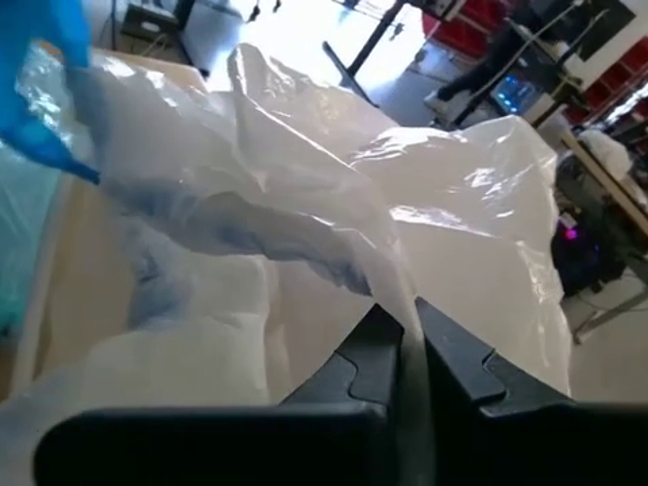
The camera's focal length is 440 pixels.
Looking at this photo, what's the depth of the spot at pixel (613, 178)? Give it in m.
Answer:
2.5
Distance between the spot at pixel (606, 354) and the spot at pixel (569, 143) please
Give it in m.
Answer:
1.5
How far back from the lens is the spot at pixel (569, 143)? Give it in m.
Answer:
2.6
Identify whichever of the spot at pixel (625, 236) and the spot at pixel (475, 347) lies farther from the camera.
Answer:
spot at pixel (625, 236)
